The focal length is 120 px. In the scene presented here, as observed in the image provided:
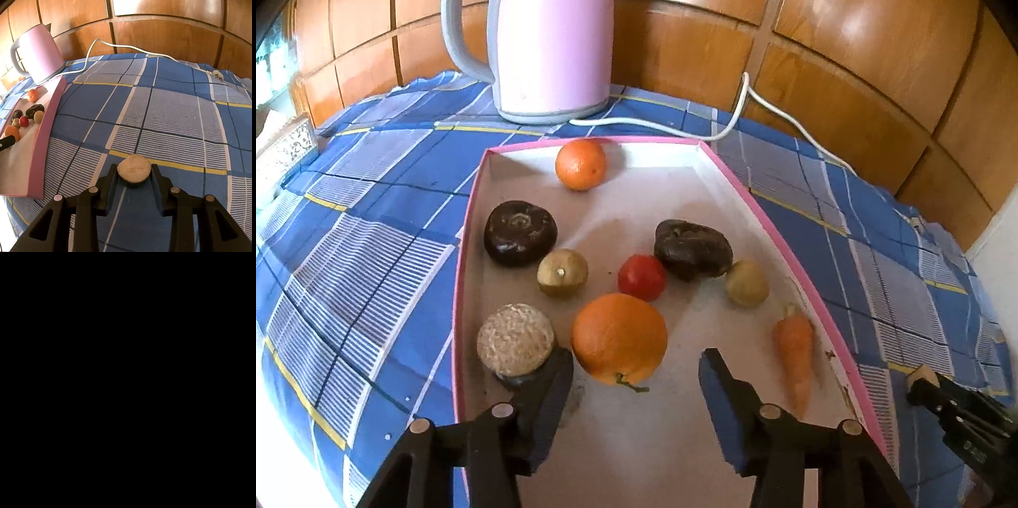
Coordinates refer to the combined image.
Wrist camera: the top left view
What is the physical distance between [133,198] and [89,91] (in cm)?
22.6

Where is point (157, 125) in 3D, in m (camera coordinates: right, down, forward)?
(0.047, -0.002, 0.174)

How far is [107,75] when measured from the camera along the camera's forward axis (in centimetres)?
29.0

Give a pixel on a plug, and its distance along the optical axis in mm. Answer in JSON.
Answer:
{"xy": [217, 74], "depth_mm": 233}

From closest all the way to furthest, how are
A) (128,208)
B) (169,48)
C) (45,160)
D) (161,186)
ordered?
(161,186) → (128,208) → (45,160) → (169,48)

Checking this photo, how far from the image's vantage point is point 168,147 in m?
0.15

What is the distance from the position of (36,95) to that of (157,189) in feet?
1.19

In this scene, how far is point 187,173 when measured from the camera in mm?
121

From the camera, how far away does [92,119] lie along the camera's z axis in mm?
195

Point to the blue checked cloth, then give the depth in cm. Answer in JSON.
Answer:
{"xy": [175, 116], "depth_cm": 18.1}

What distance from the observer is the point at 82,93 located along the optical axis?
0.25 metres

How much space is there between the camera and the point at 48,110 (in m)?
0.18

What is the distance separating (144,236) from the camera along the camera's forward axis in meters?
0.08

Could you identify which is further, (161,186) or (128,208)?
(128,208)

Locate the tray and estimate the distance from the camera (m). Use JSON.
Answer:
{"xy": [45, 124], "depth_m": 0.166}

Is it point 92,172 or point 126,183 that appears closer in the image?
point 126,183

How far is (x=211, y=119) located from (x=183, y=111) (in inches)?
2.19

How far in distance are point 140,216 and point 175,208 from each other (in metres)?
0.06

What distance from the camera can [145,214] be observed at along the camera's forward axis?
97mm

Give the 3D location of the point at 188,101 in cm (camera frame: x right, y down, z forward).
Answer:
(11.8, -4.9, 20.1)
